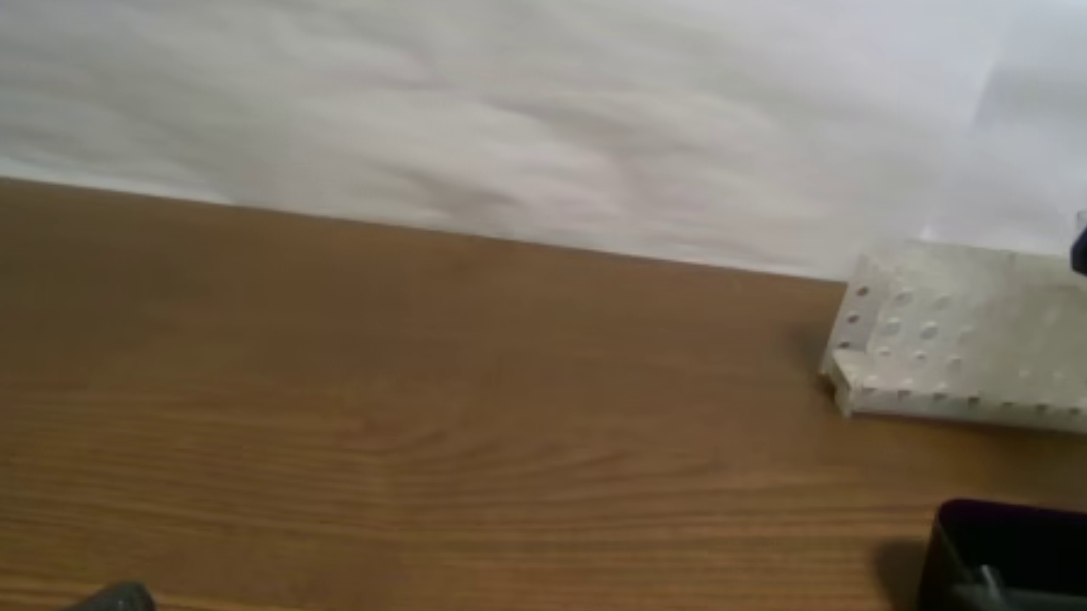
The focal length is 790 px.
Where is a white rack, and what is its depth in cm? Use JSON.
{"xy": [981, 338], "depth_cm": 45.1}
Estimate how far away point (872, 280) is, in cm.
45.2
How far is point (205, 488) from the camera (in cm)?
35.7
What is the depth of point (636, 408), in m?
0.45
